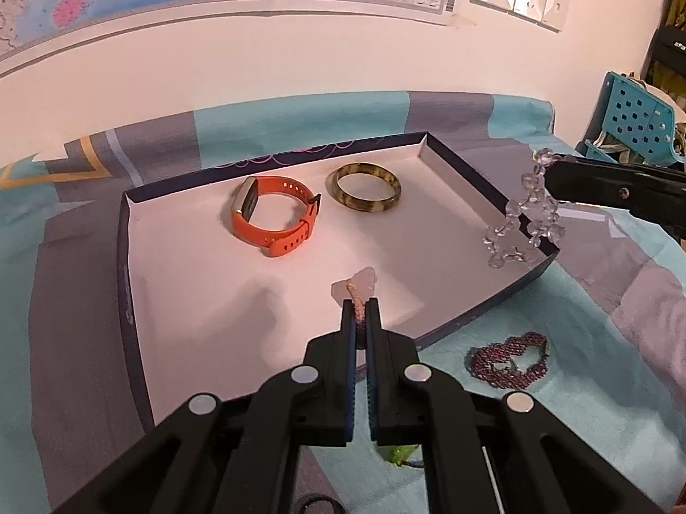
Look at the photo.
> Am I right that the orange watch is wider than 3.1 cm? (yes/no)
Yes.
